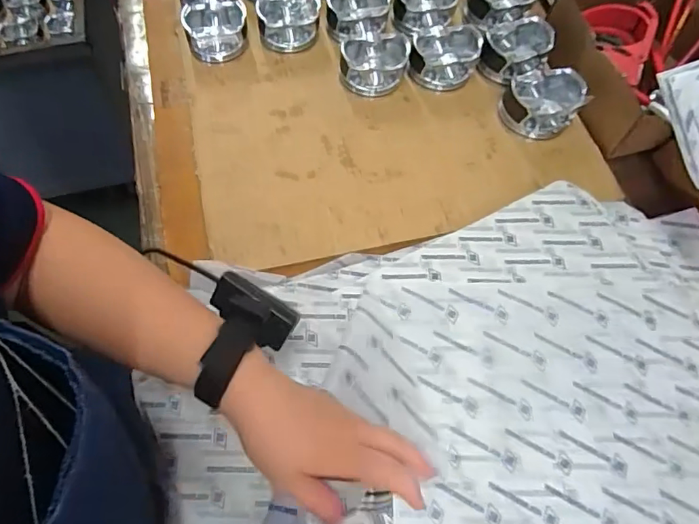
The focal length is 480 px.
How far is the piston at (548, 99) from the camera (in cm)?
56.3
